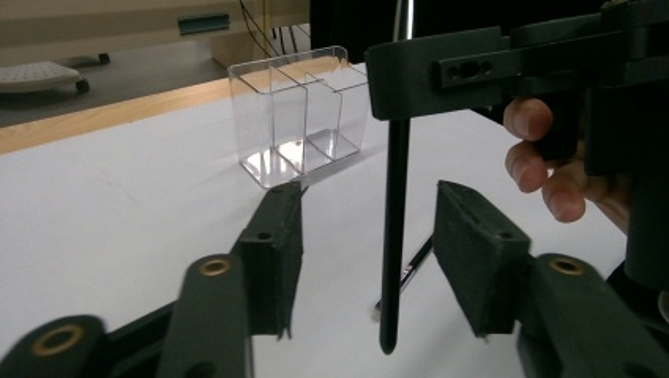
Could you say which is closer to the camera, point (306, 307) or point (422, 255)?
point (306, 307)

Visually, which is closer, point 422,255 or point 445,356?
point 445,356

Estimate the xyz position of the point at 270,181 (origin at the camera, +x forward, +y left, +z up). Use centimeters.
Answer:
(32.8, 6.2, 0.7)

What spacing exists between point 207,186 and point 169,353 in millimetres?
293

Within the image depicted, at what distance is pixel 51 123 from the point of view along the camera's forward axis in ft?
1.350

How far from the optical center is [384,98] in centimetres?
10.8

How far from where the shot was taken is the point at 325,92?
0.997 feet

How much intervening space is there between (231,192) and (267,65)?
0.408 ft

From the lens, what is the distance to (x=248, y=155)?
0.333m

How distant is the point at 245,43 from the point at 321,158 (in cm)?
155.9

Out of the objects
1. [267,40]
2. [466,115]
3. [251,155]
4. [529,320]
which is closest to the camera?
[529,320]

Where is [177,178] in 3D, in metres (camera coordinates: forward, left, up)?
(0.331, 0.152, 0.010)

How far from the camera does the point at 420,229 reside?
0.309m

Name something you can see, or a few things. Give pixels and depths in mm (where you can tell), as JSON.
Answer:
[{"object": "thin handle", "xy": [392, 237]}, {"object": "organiser", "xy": [300, 118], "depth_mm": 304}]

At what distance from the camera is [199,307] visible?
6.1 centimetres

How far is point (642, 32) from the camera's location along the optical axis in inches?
3.45

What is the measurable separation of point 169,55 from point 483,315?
234.4cm

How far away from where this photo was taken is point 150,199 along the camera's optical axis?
308 mm
